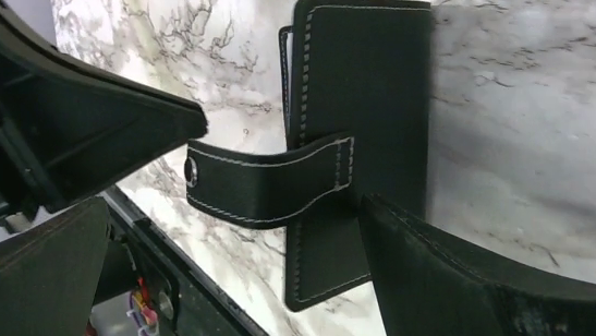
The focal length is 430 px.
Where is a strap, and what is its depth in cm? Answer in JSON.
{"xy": [258, 192], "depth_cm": 12.5}
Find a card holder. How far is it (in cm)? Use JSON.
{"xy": [354, 67], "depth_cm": 13.9}
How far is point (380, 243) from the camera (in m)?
0.12
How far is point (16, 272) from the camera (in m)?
0.09
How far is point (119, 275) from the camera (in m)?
0.48
